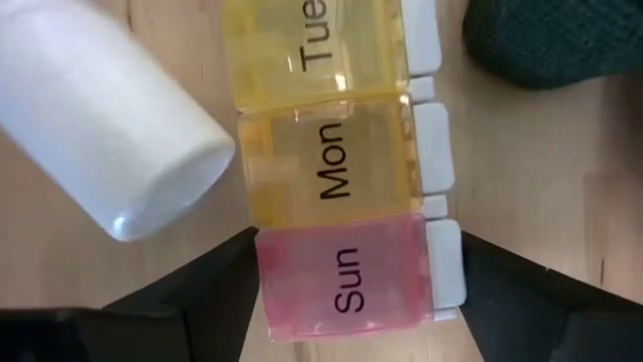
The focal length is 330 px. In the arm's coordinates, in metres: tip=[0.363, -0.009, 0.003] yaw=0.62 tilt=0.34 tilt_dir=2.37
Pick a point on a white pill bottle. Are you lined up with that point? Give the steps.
White pill bottle: at (95, 121)
Where the gripper would land: (354, 241)
Error right in the image ~ -0.065 m
Error up in the image ~ 0.036 m
Image right, in the arm's axes = (cos(yaw), sin(yaw)) = (cos(0.62), sin(0.62)) = (0.814, 0.581)
Image up, in the arm's axes = (-sin(yaw), cos(yaw)) = (-0.581, 0.814)
Move = error right * image right + error up * image up = -0.065 * (0.814, 0.581) + 0.036 * (-0.581, 0.814) = (-0.074, -0.008) m
New position = tip + move = (0.363, -0.009) + (-0.074, -0.008) = (0.289, -0.017) m
Distance to move = sqrt((-0.074)**2 + (-0.008)**2) = 0.074 m
Lined up (within 0.02 m)? 0.074 >= 0.02, so no
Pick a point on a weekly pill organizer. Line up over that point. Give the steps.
Weekly pill organizer: at (337, 171)
Where the gripper would land: (354, 241)
Error right in the image ~ -0.006 m
Error up in the image ~ 0.023 m
Image right, in the arm's axes = (cos(yaw), sin(yaw)) = (cos(0.62), sin(0.62)) = (0.814, 0.581)
Image up, in the arm's axes = (-sin(yaw), cos(yaw)) = (-0.581, 0.814)
Move = error right * image right + error up * image up = -0.006 * (0.814, 0.581) + 0.023 * (-0.581, 0.814) = (-0.018, 0.015) m
New position = tip + move = (0.363, -0.009) + (-0.018, 0.015) = (0.345, 0.006) m
Distance to move = sqrt((-0.018)**2 + 0.015**2) = 0.023 m
Already lined up (within 0.02 m)? 0.023 >= 0.02, so no
